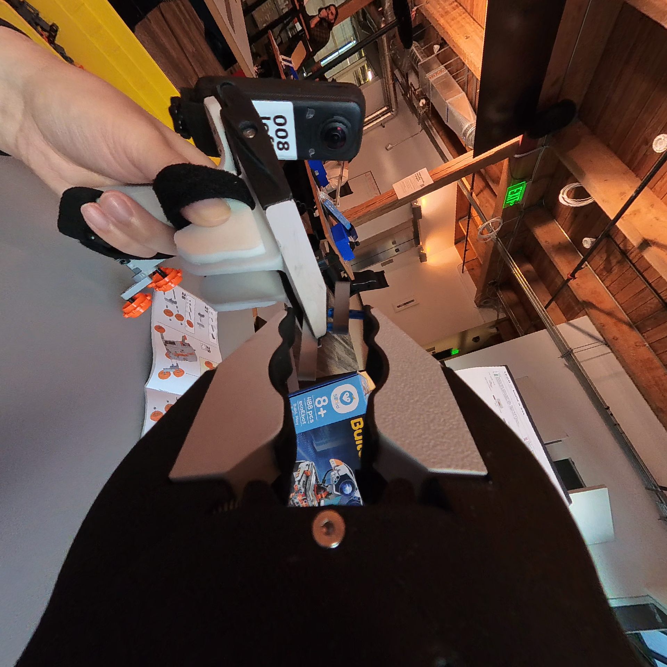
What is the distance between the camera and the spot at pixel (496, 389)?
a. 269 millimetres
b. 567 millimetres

b

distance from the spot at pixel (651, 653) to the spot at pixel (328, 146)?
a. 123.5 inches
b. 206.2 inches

b

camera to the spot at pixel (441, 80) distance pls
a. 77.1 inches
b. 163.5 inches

b

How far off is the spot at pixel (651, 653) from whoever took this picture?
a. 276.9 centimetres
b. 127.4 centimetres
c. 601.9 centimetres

a

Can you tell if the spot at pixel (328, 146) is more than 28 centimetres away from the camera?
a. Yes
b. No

b

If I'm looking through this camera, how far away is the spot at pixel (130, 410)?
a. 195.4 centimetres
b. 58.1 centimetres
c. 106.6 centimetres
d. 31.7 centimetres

d

